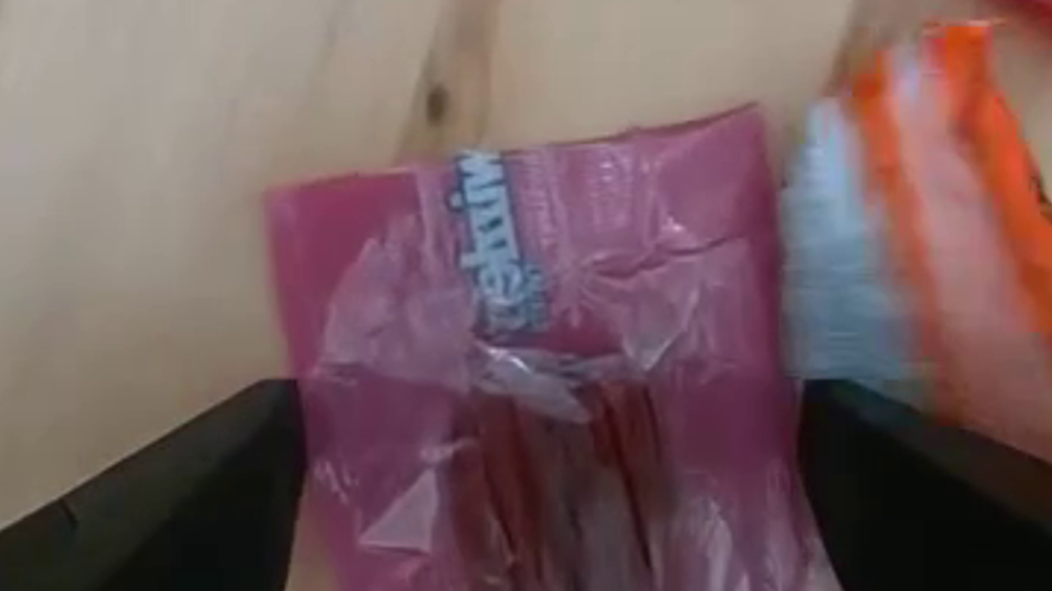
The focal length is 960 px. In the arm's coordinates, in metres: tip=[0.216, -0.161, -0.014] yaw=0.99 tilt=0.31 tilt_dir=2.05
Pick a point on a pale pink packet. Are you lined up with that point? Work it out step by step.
Pale pink packet: pixel (556, 413)
Going straight down, the gripper lands at: (548, 427)
Offset right in the picture ~ -0.001 m
Offset up in the picture ~ 0.003 m
Picture right, in the arm's axes = (cos(yaw), sin(yaw)) = (cos(0.99), sin(0.99)) = (0.549, 0.836)
Picture up, in the arm's axes = (-sin(yaw), cos(yaw)) = (-0.836, 0.549)
Move = offset right * picture right + offset up * picture up = -0.001 * (0.549, 0.836) + 0.003 * (-0.836, 0.549) = (-0.003, 0.001) m
Goal = tip + move = (0.216, -0.161) + (-0.003, 0.001) = (0.213, -0.160) m
Length of the move = sqrt((-0.003)**2 + 0.001**2) = 0.003 m
Lined up (within 0.02 m)? 0.003 < 0.02, so yes
